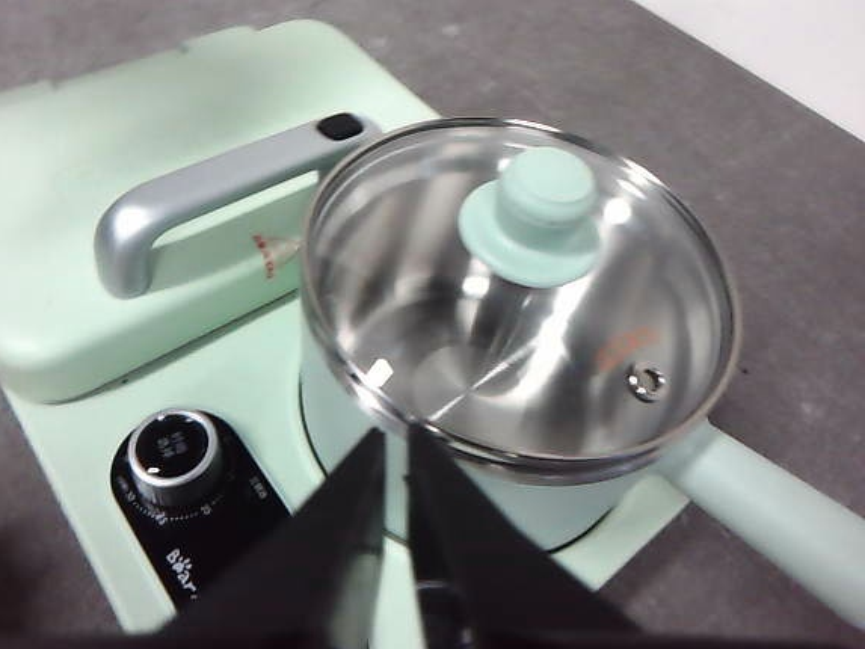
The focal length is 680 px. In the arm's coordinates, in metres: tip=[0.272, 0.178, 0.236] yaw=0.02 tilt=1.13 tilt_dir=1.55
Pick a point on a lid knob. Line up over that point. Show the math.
Lid knob: pixel (527, 227)
Going straight down, the gripper lands: below the picture
Offset right in the picture ≈ 0.043 m
Offset up in the picture ≈ 0.098 m
Picture right, in the arm's axes = (cos(yaw), sin(yaw)) = (cos(0.02), sin(0.02)) = (1.000, 0.020)
Picture up, in the arm's axes = (-sin(yaw), cos(yaw)) = (-0.020, 1.000)
Move = offset right × picture right + offset up × picture up = 0.043 × (1.000, 0.020) + 0.098 × (-0.020, 1.000) = (0.041, 0.099) m
Goal = tip + move = (0.272, 0.178) + (0.041, 0.099) = (0.313, 0.277) m
Distance to move = √(0.041² + 0.099²) = 0.107 m
Lined up to begin with (within 0.02 m)? 0.107 ≥ 0.02, so no
